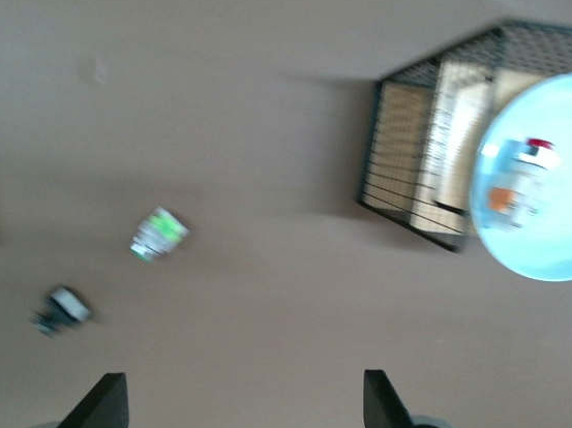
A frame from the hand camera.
Between the plate near (548, 235) and the spot at (309, 56), what's closest to the camera?
the plate near (548, 235)

Estimate how far the spot at (301, 91) lies from the spot at (156, 424) in the physical scene. Roughly is fine.
about 20 inches

What is the direct line distance between the spot at (123, 127) and the spot at (183, 80)? Roughly is fine.
about 4 inches

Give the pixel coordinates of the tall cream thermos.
No tall cream thermos in view, so I can't say.

